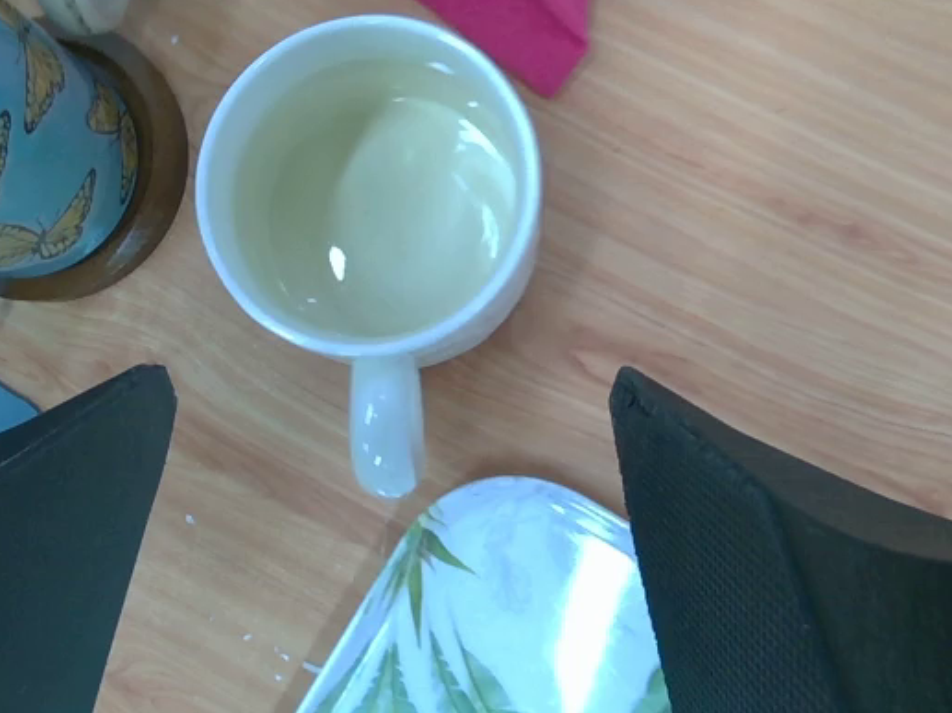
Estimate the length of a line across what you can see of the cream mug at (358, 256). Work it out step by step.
Physical size ≈ 8.5 cm
Opposite edges: (260, 325), (534, 136)
Size in pixels = √((534 - 260)² + (325 - 136)²) = 333 px
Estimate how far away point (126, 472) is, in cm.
12.7
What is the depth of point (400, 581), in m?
0.281
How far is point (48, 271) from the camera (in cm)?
28.6
